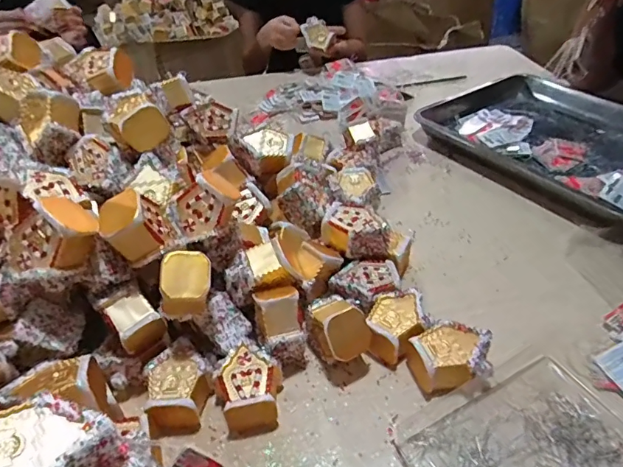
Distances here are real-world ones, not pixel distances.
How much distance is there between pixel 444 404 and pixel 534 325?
0.153 meters

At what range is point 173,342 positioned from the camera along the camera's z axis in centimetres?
48.1

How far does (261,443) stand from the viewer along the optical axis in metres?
0.440

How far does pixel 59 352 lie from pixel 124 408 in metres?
0.092

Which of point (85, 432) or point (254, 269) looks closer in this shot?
point (85, 432)

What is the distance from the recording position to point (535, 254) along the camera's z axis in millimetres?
608

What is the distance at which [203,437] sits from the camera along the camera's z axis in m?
0.445

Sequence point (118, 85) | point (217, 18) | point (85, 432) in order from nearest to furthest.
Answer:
point (85, 432) < point (118, 85) < point (217, 18)

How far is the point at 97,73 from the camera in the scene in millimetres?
613

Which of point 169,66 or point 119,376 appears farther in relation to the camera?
point 169,66

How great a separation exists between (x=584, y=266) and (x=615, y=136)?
1.216 ft

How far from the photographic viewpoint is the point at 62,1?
98.9 centimetres

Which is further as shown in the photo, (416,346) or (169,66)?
(169,66)

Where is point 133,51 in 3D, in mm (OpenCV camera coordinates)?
(-683, -698, 1732)

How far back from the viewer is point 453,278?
595 mm

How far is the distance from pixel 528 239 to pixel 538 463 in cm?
31.7

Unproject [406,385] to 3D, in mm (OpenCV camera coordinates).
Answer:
(101, 162, 481)

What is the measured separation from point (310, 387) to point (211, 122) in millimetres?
399

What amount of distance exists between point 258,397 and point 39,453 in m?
0.202

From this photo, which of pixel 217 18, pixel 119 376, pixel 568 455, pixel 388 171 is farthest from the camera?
pixel 217 18

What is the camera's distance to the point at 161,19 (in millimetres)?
1868

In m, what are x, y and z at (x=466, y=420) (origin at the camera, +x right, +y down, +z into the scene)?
(0.152, 0.184, 0.443)

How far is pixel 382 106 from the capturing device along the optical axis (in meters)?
0.893
